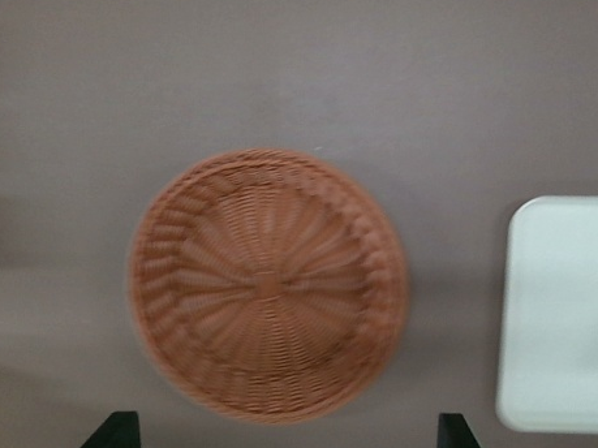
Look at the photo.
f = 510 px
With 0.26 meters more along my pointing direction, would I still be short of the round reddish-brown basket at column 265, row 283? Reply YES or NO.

YES

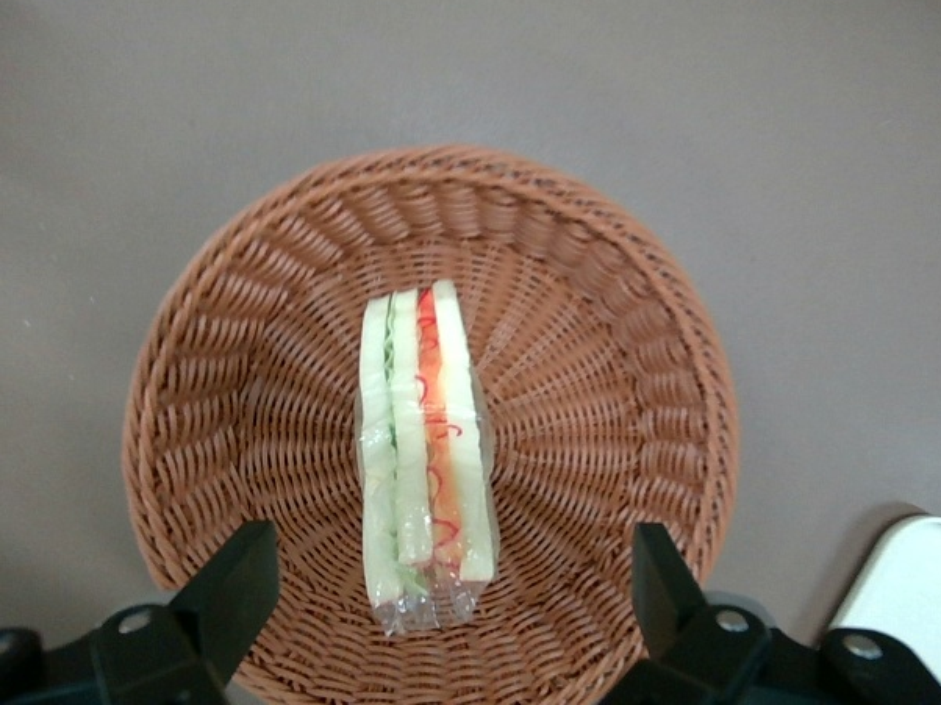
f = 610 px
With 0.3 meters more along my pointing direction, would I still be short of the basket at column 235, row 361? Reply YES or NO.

NO

